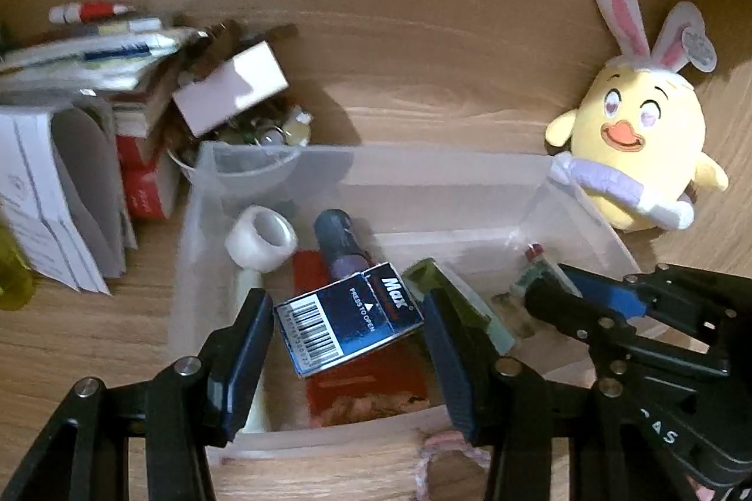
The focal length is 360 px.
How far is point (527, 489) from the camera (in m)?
0.040
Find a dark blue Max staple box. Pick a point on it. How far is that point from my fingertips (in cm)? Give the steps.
Where the fingertips would meet: at (348, 300), depth ≈ 13.1 cm
Dark blue Max staple box: at (360, 313), depth ≈ 11.8 cm
Forward = object depth − fingertip depth = 11.8 − 13.1 = -1.3 cm
Right of the fingertips ≈ 0.4 cm
Down from the fingertips ≈ 0.1 cm
Distance = √(forward² + right² + down²) = √((-1.3)² + 0.4² + 0.1²) = 1.4 cm
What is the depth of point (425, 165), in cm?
23.2
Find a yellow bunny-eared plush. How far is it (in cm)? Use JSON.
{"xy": [637, 122], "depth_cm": 24.5}
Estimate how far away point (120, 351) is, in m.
0.171
